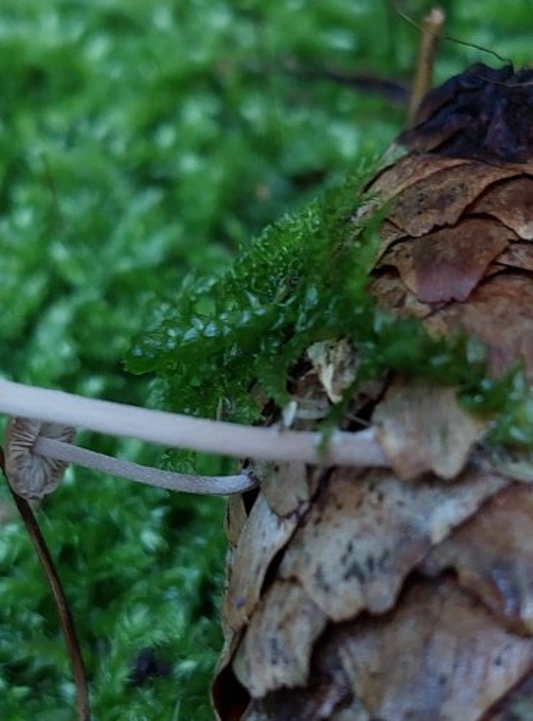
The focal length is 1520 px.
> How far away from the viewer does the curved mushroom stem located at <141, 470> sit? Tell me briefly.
9.8 cm or so.
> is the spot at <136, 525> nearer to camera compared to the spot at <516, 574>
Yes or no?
no
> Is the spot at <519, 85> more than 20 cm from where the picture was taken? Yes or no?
no
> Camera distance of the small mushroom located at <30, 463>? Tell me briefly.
Somewhere near 10.0 cm.
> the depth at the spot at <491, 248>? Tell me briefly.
Maybe 9.4 cm.
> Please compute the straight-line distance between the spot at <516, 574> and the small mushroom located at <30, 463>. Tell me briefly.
About 3.4 cm apart.
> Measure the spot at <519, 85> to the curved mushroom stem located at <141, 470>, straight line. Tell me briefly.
About 3.6 cm.
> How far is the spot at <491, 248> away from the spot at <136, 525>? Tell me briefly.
About 3.9 cm apart.
